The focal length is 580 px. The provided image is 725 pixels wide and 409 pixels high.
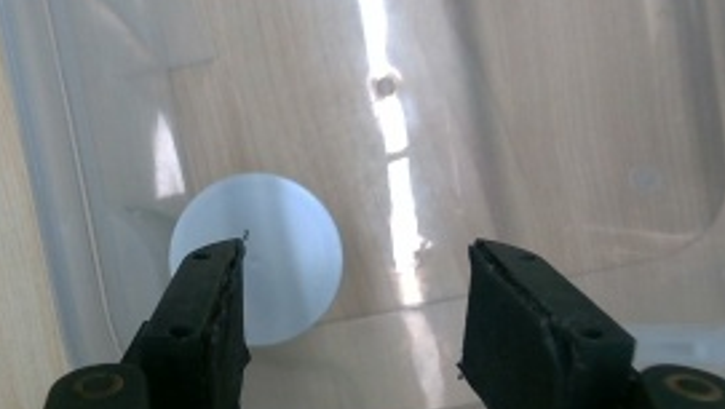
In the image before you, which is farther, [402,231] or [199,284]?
[402,231]

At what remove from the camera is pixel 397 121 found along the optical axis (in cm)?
19.3

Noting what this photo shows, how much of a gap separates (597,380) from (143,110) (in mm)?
158

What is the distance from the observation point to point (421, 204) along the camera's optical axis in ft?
0.64

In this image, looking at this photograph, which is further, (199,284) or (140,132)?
(140,132)

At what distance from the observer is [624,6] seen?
0.20 meters

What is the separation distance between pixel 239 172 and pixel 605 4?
5.17 inches

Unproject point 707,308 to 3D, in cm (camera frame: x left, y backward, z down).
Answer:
(-11.6, -20.6, 3.6)

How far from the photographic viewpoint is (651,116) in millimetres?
204

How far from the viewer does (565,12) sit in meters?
0.20

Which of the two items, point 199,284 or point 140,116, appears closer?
point 199,284

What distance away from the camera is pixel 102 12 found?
0.18 meters

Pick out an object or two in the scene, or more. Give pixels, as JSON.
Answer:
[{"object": "clear plastic box", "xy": [490, 89]}, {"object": "white ball", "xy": [276, 249]}]

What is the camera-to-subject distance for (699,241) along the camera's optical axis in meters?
0.21

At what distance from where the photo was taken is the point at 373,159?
19.2cm

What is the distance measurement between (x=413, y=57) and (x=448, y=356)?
0.10 m

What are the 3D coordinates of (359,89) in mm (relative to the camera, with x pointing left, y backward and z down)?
(1, -192, -37)

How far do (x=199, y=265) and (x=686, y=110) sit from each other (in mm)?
179
